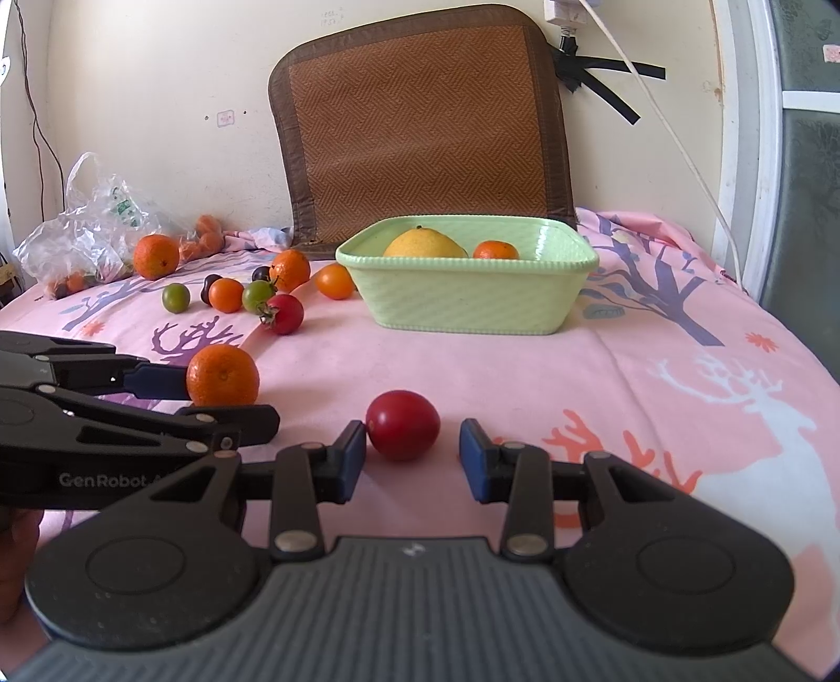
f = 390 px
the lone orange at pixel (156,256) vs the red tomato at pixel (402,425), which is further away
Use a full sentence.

Of the lone orange at pixel (156,256) and the red tomato at pixel (402,425), the one with the larger depth is the lone orange.

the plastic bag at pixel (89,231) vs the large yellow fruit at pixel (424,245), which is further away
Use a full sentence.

Of the plastic bag at pixel (89,231) and the large yellow fruit at pixel (424,245), the one with the larger depth is the plastic bag.

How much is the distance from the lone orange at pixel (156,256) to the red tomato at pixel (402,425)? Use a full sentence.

Taking depth into account, the lone orange at pixel (156,256) and the red tomato at pixel (402,425) are 0.45 meters apart.

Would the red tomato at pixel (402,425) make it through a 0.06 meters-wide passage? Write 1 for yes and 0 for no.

1

